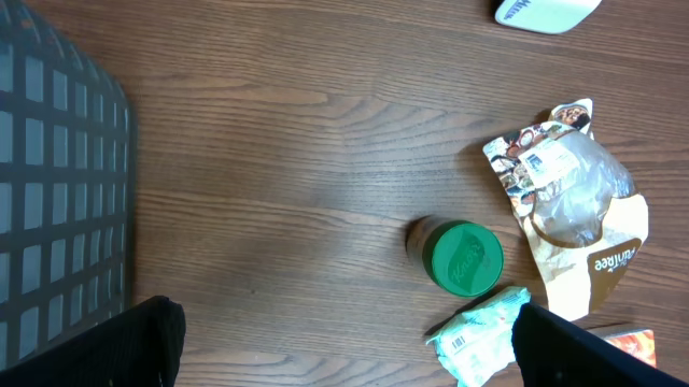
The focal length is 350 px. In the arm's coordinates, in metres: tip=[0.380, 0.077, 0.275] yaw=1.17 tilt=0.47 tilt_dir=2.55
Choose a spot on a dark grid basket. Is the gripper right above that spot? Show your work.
Dark grid basket: at (68, 127)
Going straight down, the gripper lands at: (319, 226)
Error right in the image ~ -0.165 m
Error up in the image ~ 0.076 m
Image right, in the arm's axes = (cos(yaw), sin(yaw)) = (cos(1.17), sin(1.17)) = (0.390, 0.921)
Image up, in the arm's axes = (-sin(yaw), cos(yaw)) = (-0.921, 0.390)
Move = error right * image right + error up * image up = -0.165 * (0.390, 0.921) + 0.076 * (-0.921, 0.390) = (-0.134, -0.122) m
New position = tip + move = (0.380, 0.077) + (-0.134, -0.122) = (0.246, -0.045) m
Distance to move = sqrt((-0.134)**2 + (-0.122)**2) = 0.181 m
Lined up (within 0.02 m)? 0.181 >= 0.02, so no
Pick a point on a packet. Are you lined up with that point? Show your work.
Packet: at (579, 209)
Going straight down, the gripper lands at: (319, 226)
Error right in the image ~ 0.266 m
Error up in the image ~ 0.020 m
Image right, in the arm's axes = (cos(yaw), sin(yaw)) = (cos(1.17), sin(1.17)) = (0.390, 0.921)
Image up, in the arm's axes = (-sin(yaw), cos(yaw)) = (-0.921, 0.390)
Move = error right * image right + error up * image up = 0.266 * (0.390, 0.921) + 0.020 * (-0.921, 0.390) = (0.085, 0.253) m
New position = tip + move = (0.380, 0.077) + (0.085, 0.253) = (0.465, 0.330) m
Distance to move = sqrt(0.085**2 + 0.253**2) = 0.267 m
Lined up (within 0.02 m)? 0.267 >= 0.02, so no
